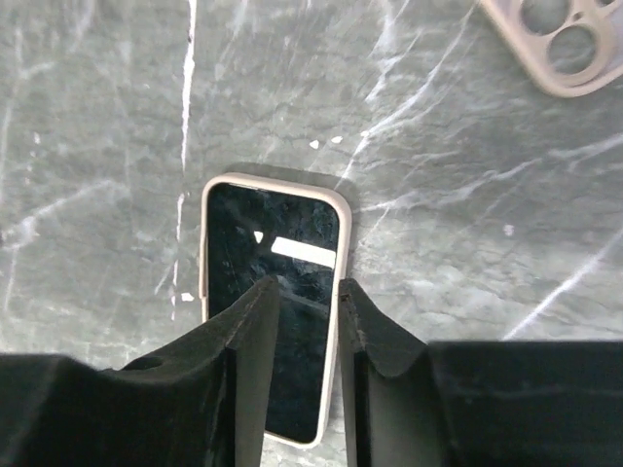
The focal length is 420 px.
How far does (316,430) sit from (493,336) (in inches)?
4.31

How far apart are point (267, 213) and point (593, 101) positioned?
141 mm

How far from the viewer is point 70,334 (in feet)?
0.98

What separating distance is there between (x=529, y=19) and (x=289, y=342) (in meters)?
0.18

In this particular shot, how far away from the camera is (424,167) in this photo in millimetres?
181

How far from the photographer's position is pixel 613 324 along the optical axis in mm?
175

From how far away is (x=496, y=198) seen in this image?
0.575 ft

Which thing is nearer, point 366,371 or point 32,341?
point 366,371

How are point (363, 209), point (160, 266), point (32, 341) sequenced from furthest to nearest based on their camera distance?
point (32, 341) > point (160, 266) > point (363, 209)

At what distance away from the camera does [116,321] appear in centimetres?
27.8

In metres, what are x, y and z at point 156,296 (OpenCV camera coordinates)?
(-0.094, 0.038, 0.259)

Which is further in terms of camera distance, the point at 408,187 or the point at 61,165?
the point at 61,165

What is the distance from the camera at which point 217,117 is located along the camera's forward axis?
0.21 metres

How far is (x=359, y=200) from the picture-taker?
0.643ft

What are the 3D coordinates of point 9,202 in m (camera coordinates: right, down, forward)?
(-0.196, -0.020, 0.277)

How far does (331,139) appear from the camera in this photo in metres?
0.19

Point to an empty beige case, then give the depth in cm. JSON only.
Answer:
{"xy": [577, 40], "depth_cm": 14.8}

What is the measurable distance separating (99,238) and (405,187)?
0.614ft
